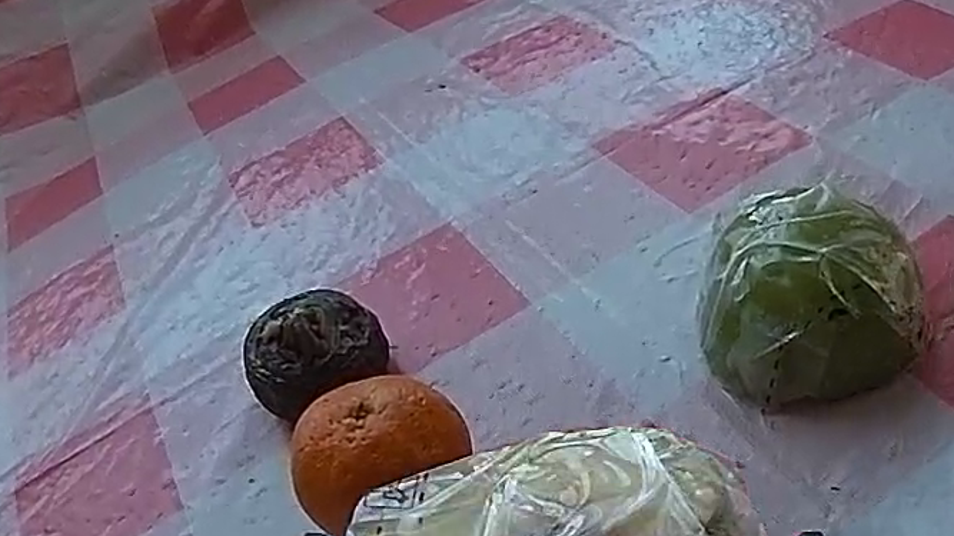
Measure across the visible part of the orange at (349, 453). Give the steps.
True span ≈ 3.9 cm
Edge pixels: (295, 489), (443, 394)
Span in pixels = √((443 − 295)² + (489 − 394)²) = 176 px
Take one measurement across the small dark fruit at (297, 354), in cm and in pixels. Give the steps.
True span ≈ 3.9 cm
Edge pixels: (247, 381), (374, 315)
Span in pixels = √((374 − 247)² + (381 − 315)²) = 143 px
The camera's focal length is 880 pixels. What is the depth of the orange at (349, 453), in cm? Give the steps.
Distance = focal length × true span / span in pixels = 880 × 3.9 / 176 = 19.5 cm
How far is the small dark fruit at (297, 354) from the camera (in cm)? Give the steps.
Distance = focal length × true span / span in pixels = 880 × 3.9 / 143 = 24.0 cm
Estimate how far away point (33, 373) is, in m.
0.283
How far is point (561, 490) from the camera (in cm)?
12.9
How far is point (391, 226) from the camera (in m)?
0.295
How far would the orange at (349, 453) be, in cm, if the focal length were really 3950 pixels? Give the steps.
Distance = focal length × true span / span in pixels = 3950 × 3.9 / 176 = 87.5 cm
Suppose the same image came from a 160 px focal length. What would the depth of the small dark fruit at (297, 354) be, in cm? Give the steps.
Distance = focal length × true span / span in pixels = 160 × 3.9 / 143 = 4.4 cm
